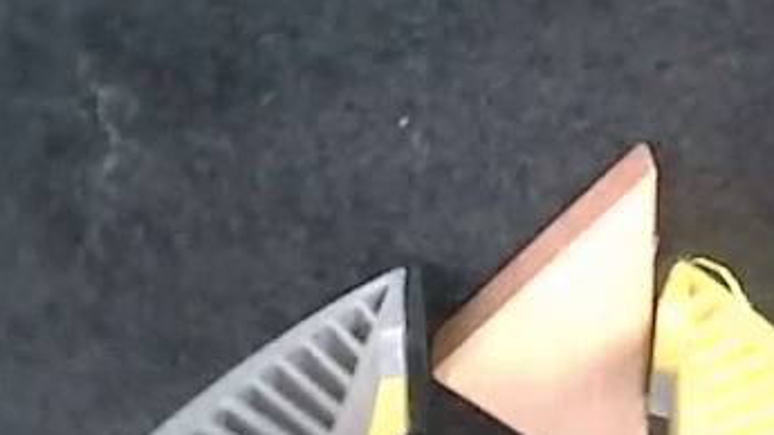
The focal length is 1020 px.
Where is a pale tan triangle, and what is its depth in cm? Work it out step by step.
Location: (546, 350)
Edges: (448, 322), (652, 329)
Size in the image = √((652 - 448)² + (329 - 322)²) = 204 px
Real size ≈ 2.3 cm
Distance from the camera = focal length · real size / size in the image = 1020 · 2.3 / 204 = 11.5 cm
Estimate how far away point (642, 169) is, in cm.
10.7
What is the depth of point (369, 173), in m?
0.110
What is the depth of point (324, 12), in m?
0.102
